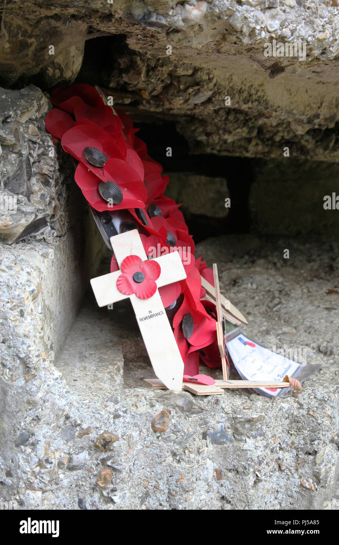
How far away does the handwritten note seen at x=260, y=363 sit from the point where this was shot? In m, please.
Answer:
approx. 0.682 m
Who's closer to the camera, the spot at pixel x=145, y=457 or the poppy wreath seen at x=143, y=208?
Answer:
the spot at pixel x=145, y=457
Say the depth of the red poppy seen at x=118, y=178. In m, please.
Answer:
approx. 0.630 m
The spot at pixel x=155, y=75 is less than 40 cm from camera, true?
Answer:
no
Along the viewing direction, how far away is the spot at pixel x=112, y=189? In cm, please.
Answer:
approx. 62.0 cm
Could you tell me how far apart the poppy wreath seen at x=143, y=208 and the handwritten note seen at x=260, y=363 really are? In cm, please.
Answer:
approx. 19.8 cm
